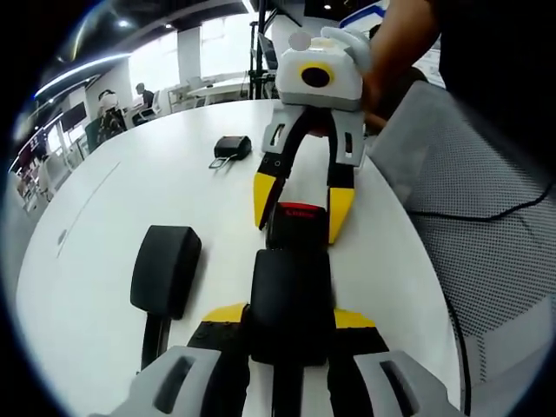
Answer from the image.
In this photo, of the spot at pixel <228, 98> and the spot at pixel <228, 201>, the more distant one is the spot at pixel <228, 98>.
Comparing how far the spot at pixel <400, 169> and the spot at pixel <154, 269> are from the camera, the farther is the spot at pixel <400, 169>.
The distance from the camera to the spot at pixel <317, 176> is 0.232 metres.
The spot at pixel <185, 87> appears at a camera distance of 2.703 metres.
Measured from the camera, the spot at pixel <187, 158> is 0.264 metres away.
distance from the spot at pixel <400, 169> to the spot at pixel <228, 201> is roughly 0.255 metres
